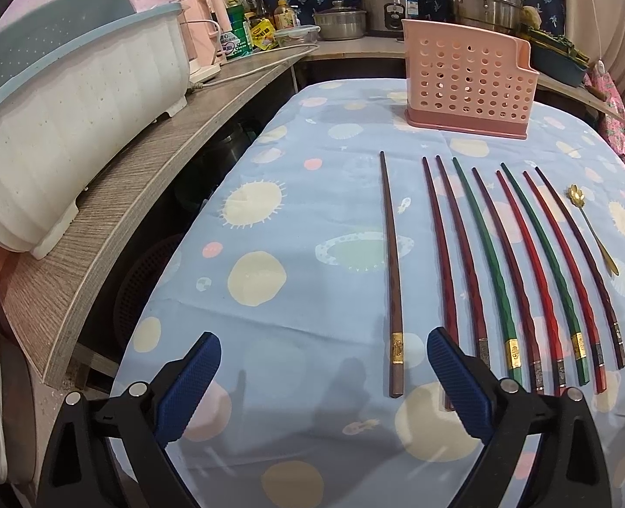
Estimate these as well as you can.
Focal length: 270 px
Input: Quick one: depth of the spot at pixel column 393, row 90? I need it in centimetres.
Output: 40.1 cm
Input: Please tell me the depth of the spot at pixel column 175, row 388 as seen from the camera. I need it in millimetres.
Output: 72 mm
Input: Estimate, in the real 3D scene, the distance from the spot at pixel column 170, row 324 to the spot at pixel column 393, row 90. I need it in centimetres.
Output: 48.5 cm
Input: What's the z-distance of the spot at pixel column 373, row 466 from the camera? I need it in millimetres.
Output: 110 mm
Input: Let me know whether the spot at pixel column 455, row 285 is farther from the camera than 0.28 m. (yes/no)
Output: No
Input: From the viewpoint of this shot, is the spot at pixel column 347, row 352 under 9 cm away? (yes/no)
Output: No
